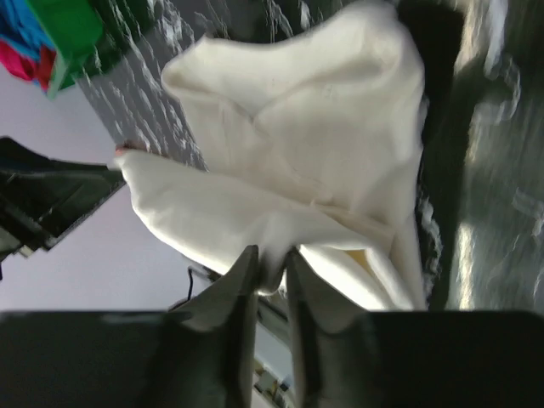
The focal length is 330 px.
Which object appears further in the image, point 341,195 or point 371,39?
point 341,195

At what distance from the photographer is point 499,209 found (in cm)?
16.0

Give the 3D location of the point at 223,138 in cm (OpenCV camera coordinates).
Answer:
(-4.6, -6.1, 29.8)

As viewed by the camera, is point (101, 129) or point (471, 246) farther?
point (101, 129)

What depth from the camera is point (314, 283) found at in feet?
0.319

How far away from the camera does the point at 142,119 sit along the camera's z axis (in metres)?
0.487

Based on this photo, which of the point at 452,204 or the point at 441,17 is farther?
the point at 452,204

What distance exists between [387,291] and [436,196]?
0.065 m

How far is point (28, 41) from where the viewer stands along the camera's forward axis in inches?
17.22

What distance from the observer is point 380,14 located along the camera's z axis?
0.142 meters

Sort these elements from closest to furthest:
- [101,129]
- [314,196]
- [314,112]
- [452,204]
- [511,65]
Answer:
[511,65] < [452,204] < [314,112] < [314,196] < [101,129]

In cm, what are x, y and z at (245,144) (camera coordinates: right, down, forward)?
(-2.5, -5.3, 27.9)

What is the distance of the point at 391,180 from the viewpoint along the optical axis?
7.30 inches

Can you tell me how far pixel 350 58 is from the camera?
16.0cm

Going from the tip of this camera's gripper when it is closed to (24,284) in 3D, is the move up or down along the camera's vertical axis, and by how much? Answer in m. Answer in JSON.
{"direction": "down", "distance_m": 0.156}

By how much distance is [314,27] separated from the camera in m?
0.175

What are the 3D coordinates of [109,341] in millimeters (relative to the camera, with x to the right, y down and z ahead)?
(-17, 14, 34)

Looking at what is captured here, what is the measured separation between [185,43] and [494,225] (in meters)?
0.261

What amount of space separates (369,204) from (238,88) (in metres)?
0.131

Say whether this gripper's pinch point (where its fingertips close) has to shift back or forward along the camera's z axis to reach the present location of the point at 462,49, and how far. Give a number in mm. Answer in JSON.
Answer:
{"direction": "back", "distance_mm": 19}

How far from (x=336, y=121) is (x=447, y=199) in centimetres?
7.5

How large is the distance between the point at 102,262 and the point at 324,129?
0.820 m

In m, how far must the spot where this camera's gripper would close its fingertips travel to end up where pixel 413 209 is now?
0.096

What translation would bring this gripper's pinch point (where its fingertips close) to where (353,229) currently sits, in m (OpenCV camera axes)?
(0.050, -0.006, 0.057)

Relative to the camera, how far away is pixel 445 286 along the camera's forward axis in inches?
8.71

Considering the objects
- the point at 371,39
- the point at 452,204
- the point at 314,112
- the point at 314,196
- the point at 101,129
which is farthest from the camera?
the point at 101,129

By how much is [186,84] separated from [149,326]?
0.292m
